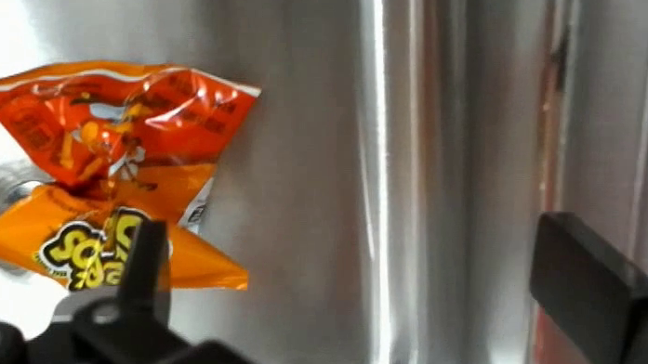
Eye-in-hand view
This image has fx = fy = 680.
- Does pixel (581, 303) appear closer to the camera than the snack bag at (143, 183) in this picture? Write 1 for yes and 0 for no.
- 1
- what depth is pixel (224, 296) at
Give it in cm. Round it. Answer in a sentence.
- Pixel (224, 296) is at a depth of 33 cm.
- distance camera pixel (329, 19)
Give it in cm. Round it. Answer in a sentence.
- In camera coordinates, pixel (329, 19) has a depth of 28 cm.
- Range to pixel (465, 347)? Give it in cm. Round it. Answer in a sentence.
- Relative to the camera, pixel (465, 347) sits at a depth of 32 cm.
